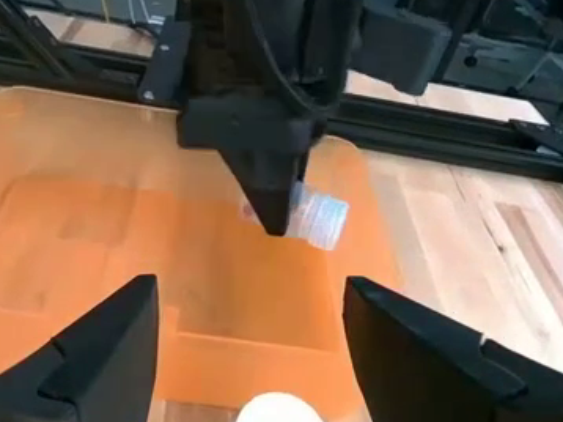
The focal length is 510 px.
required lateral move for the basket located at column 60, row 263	left
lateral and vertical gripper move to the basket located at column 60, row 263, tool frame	left 10.5 centimeters, down 9.1 centimeters
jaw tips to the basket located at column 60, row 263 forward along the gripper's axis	19.4 centimeters
